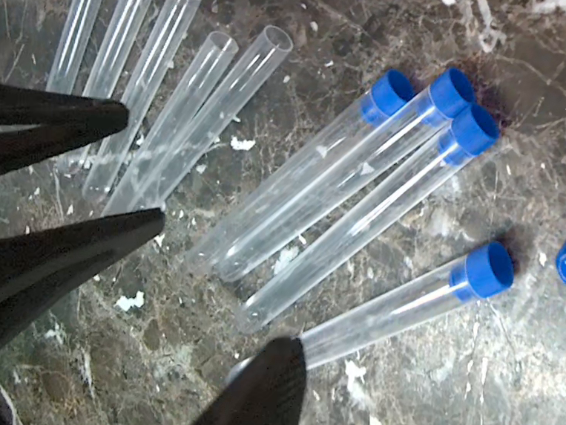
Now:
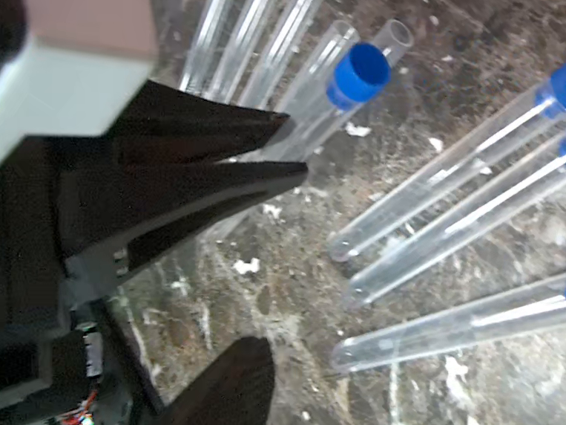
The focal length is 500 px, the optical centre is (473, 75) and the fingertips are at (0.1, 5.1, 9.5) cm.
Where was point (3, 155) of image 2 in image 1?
out of view
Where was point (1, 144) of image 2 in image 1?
out of view
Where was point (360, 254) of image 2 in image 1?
[252, 271]
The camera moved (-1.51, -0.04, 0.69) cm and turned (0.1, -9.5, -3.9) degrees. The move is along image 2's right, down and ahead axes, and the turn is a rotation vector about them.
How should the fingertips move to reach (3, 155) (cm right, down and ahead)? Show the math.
Same point in image 1: out of view, so can't triangulate
Depth: about 9.2 cm
Right of the camera = (x - centre x) * depth / focal length = (3 - 473) * 9.2 / 500 = -8.6 cm
Down from the camera = (y - centre y) * depth / focal length = (155 - 75) * 9.2 / 500 = 1.5 cm
From the fingertips = (right, down, depth) - fingertips = (-8.6, 1.5, 9.2) - (0.1, 5.1, 9.5) = (-8.7, -3.6, -0.3) cm
Between the fingers? no
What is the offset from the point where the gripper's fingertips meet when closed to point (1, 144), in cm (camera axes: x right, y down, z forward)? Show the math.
Same point in image 1: out of view, so can't triangulate
Depth: about 9.0 cm
Right of the camera = (x - centre x) * depth / focal length = (1 - 473) * 9.0 / 500 = -8.5 cm
Down from the camera = (y - centre y) * depth / focal length = (144 - 75) * 9.0 / 500 = 1.2 cm
From the fingertips = (right, down, depth) - fingertips = (-8.5, 1.2, 9.0) - (0.1, 5.1, 9.5) = (-8.6, -3.9, -0.5) cm
Between the fingers? no
